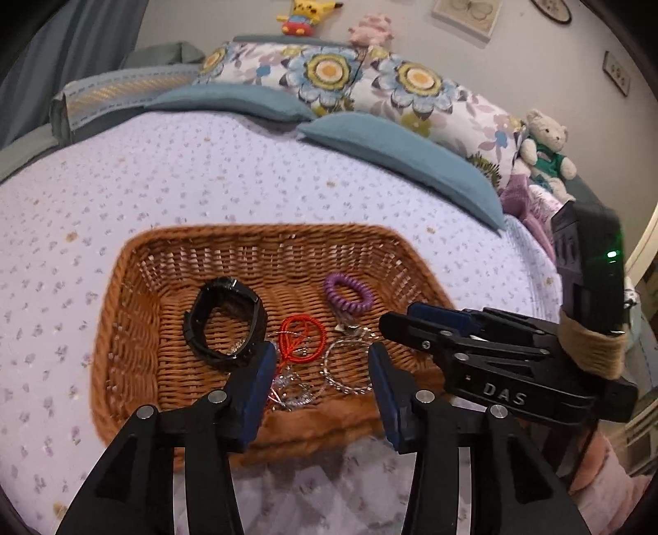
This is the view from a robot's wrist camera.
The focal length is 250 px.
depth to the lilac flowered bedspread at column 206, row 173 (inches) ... 16.5
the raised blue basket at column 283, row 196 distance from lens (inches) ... not in frame
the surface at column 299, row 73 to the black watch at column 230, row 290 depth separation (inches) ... 19.7
